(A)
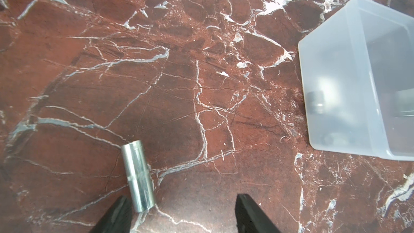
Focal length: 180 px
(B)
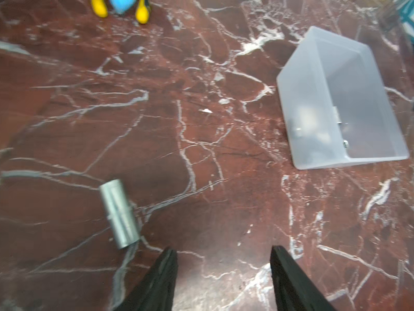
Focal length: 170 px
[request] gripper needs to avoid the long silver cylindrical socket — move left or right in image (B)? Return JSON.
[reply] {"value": "right"}
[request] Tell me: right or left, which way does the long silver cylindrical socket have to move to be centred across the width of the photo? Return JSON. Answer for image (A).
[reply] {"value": "right"}
